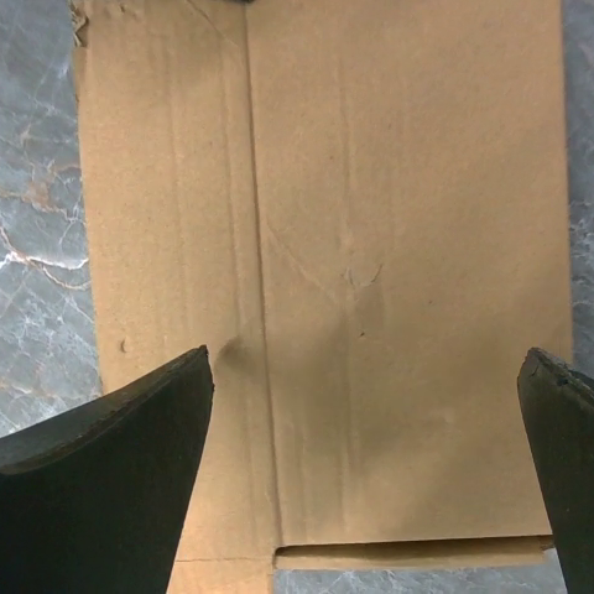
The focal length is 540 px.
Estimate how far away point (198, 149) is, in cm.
15.4
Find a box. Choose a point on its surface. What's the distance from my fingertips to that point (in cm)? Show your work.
Where the fingertips would meet: pixel (364, 359), depth ≈ 15.0 cm
Box: pixel (323, 136), depth ≈ 15.2 cm
Forward = object depth - fingertip depth = 15.2 - 15.0 = 0.2 cm
Right of the fingertips ≈ -1.2 cm
Down from the fingertips ≈ -6.3 cm
Straight-line distance = √(forward² + right² + down²) = √(0.2² + (-1.2)² + (-6.3)²) = 6.4 cm
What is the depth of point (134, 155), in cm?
15.5
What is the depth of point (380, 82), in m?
0.151
